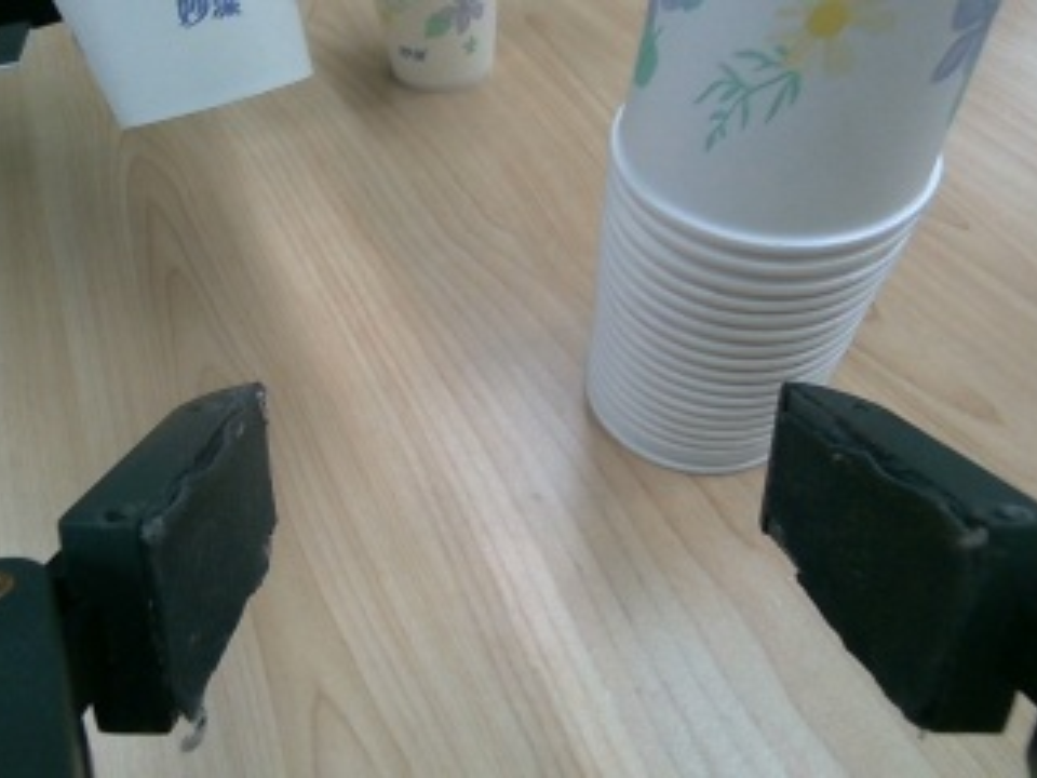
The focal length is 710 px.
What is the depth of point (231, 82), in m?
0.17
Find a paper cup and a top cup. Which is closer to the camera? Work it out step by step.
Paper cup: at (452, 43), depth ≈ 32.9 cm
Top cup: at (795, 95), depth ≈ 12.1 cm
Depths: 12.1 < 32.9
Answer: top cup
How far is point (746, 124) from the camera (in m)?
0.13
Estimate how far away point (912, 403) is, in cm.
22.6
